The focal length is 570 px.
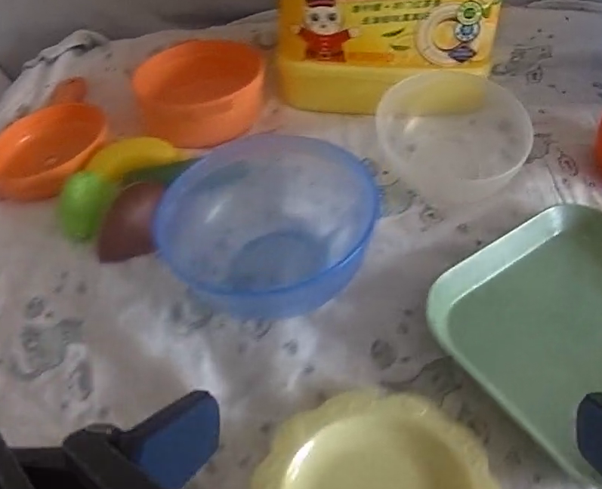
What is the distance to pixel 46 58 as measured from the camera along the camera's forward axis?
453 mm

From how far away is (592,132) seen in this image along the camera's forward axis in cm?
35.7

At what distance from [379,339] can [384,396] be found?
0.035 meters

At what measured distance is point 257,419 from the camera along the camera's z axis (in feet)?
0.768

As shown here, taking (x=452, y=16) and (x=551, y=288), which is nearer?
(x=551, y=288)

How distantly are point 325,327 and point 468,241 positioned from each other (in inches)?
3.76

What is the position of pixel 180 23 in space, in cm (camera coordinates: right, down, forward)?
(-12.1, -21.1, 50.2)

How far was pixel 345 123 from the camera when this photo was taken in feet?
1.232

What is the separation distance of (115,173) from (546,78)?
1.070 feet

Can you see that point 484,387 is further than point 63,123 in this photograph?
No

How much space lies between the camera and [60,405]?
245 millimetres

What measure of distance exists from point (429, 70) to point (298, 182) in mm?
111

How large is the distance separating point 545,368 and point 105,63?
0.410m

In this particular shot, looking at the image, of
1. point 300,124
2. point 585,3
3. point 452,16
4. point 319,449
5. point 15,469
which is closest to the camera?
point 15,469

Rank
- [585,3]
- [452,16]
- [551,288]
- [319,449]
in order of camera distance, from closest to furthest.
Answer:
[319,449] < [551,288] < [452,16] < [585,3]

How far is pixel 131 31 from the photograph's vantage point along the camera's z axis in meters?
0.508

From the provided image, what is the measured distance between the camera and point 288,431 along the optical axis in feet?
0.729

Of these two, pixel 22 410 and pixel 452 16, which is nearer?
pixel 22 410

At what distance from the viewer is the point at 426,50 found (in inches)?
13.56

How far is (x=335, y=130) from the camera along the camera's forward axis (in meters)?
0.370

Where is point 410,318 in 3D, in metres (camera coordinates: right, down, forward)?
(0.053, 0.036, 0.267)

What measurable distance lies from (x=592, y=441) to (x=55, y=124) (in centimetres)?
39.6

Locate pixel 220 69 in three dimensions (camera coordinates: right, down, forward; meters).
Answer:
(-0.062, -0.129, 0.400)
